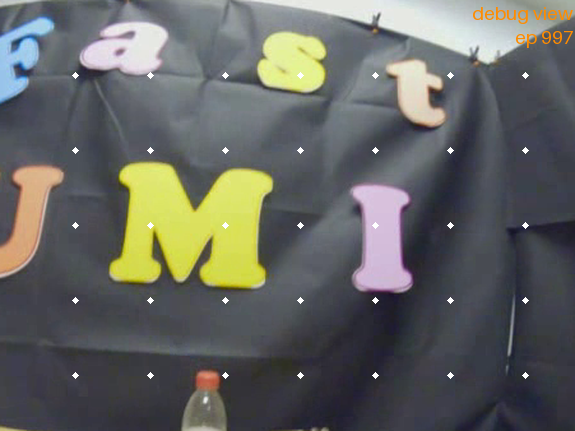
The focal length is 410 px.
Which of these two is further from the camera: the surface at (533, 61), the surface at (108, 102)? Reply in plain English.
The surface at (533, 61) is further away.
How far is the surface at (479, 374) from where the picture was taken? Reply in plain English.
I'd say 93.5 cm.
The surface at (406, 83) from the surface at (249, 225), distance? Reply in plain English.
It's about 71.7 cm.
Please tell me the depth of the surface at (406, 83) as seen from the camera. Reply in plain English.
It's roughly 118.2 cm from the lens.
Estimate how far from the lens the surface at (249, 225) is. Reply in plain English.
It's 95.1 cm away.
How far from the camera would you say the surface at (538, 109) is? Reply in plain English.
Roughly 105.2 cm from the viewpoint.
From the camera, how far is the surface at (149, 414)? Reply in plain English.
About 76.3 cm.
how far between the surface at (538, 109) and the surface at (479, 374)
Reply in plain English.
Just about 91.8 cm.
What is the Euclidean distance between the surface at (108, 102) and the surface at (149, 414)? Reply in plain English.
Best guess: 86.7 cm.
